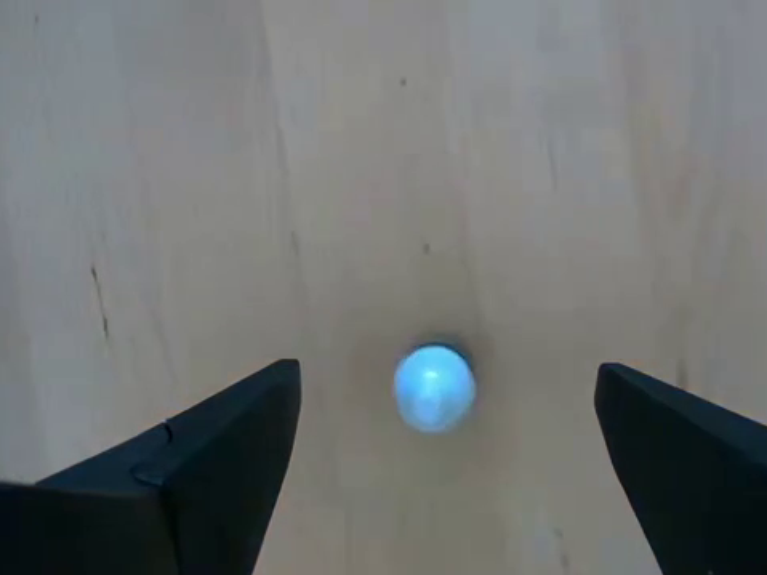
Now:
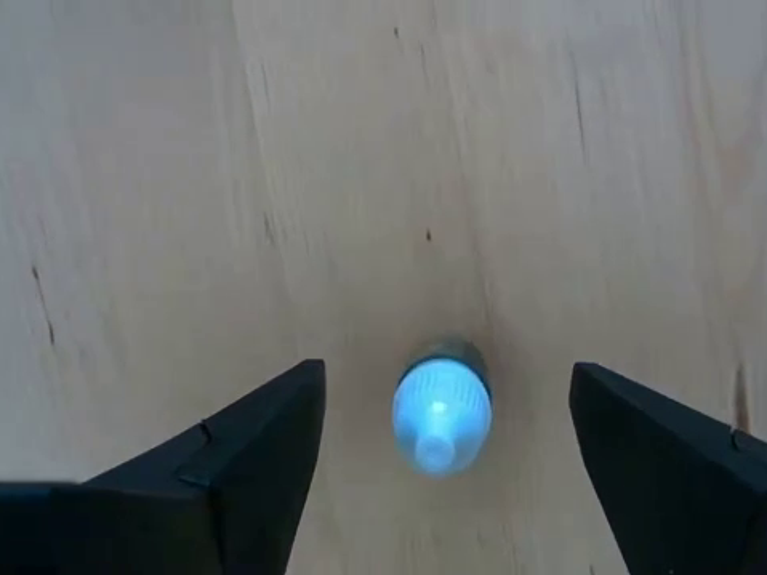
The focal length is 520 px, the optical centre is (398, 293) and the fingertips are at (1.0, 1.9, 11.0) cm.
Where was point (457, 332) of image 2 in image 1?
[448, 327]
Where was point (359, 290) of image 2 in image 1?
[366, 292]
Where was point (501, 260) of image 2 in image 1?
[487, 268]
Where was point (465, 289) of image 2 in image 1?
[456, 292]
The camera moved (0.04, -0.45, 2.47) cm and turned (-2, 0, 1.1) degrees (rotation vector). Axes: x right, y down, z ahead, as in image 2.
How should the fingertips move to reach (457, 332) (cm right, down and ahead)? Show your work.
In image 1: (448, 327)
Lens distortion: small
Corrected for the turn = (448, 327) rotated by (2, 0, -1.1) degrees = (448, 308)
Disparity in y = 308 - 332 = -24 px
Pixels from centre = 308 - 293 = 15 px
Depth = (focal length · move down - pixels from centre · move ahead) / disparity = (520 · (-0.45) - 15 · 2.47) / (-24) = (-234 - 37.05) / (-24) = -271.05 / (-24) = 11.3 cm
Right of the camera = (x - centre x) · depth / focal length = (457 - 398) · 11.3 / 520 = 1.3 cm
Down from the camera = (y - centre y) · depth / focal length = (332 - 293) · 11.3 / 520 = 0.8 cm
Offset = (right, down, depth) - fingertips = (1.3, 0.8, 11.3) - (1.0, 1.9, 11.0) = (0.3, -1.1, 0.3) cm
Between the fingers? maybe
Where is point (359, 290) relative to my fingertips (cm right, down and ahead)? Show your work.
In image 1: (366, 292)
Lens distortion: small
Corrected for the turn = (366, 292) rotated by (2, 0, -1.1) degrees = (366, 274)
Disparity in y = 274 - 290 = -16 px
Pixels from centre = 274 - 293 = -19 px
Depth = (focal length · move down - pixels from centre · move ahead) / disparity = (520 · (-0.45) - (-19) · 2.47) / (-16) = (-234 - (-46.93)) / (-16) = -187.07 / (-16) = 11.7 cm
Right of the camera = (x - centre x) · depth / focal length = (359 - 398) · 11.7 / 520 = -0.9 cm
Down from the camera = (y - centre y) · depth / focal length = (290 - 293) · 11.7 / 520 = -0.1 cm
Offset = (right, down, depth) - fingertips = (-0.9, -0.1, 11.7) - (1.0, 1.9, 11.0) = (-1.9, -2.0, 0.7) cm
Between the fingers? maybe
